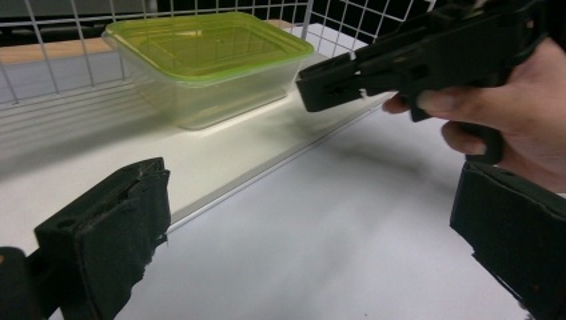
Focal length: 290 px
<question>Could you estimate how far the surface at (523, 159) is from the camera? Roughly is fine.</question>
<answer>Roughly 19cm</answer>
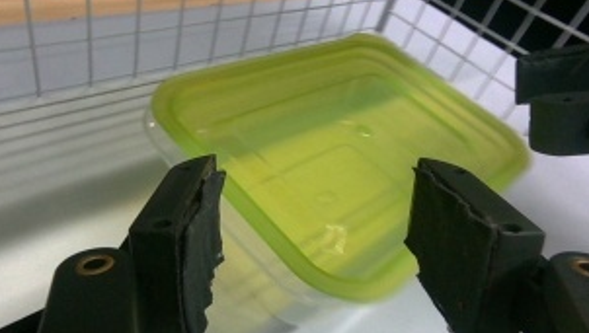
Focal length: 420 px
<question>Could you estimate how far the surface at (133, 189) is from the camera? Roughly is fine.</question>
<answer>Roughly 18cm</answer>
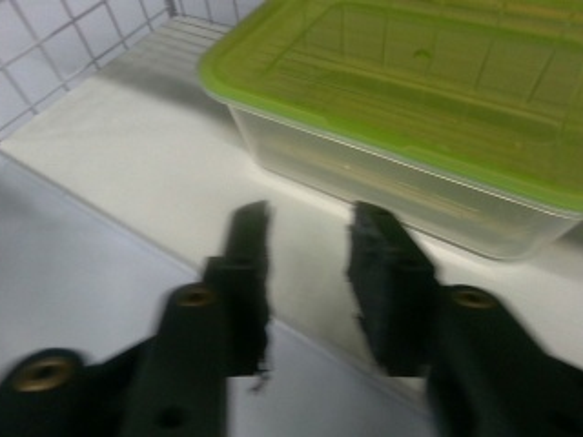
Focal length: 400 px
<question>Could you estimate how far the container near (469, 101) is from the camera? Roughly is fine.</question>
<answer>Roughly 20cm</answer>
